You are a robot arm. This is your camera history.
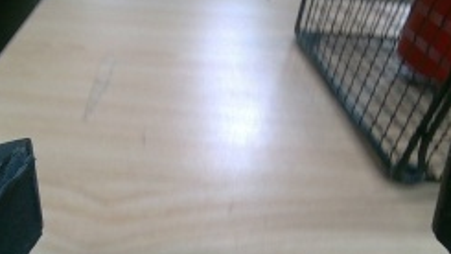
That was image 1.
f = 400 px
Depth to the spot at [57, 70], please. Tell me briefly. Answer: It's 0.264 m away.
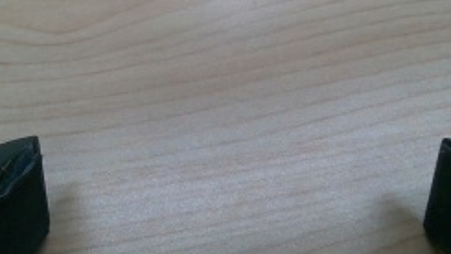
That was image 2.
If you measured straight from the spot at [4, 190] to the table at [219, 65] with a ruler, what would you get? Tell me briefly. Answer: 0.070 m
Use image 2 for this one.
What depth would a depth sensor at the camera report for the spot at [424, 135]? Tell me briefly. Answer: That's 0.112 m.
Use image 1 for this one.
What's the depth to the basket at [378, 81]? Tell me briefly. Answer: Close to 0.303 m.
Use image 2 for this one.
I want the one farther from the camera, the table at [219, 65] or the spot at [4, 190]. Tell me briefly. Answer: I'd go with the table at [219, 65].
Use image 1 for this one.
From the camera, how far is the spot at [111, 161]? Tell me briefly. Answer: Somewhere near 0.200 m.
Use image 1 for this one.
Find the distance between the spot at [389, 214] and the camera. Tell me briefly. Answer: It's 0.202 m away.
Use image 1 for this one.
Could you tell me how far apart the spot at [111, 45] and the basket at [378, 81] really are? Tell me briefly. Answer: Just about 0.203 m.
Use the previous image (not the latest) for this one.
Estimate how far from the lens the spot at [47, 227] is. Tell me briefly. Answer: 0.160 m.
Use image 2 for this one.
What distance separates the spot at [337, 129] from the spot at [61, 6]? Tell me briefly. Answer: ~0.093 m
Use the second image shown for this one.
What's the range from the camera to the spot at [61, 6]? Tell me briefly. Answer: I'd say 0.126 m.
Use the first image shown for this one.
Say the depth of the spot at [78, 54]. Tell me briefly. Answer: About 0.288 m.
